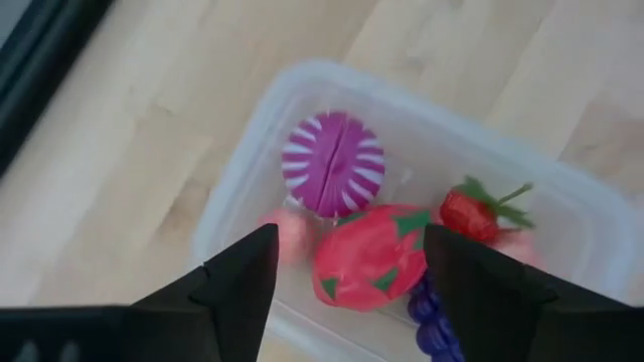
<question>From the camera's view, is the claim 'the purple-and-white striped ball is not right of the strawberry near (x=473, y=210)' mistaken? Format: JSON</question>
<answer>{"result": "no"}</answer>
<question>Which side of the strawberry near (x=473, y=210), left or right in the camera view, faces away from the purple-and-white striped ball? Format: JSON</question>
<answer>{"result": "right"}</answer>
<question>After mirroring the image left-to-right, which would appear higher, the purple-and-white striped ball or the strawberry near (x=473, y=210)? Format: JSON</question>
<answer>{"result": "the purple-and-white striped ball"}</answer>
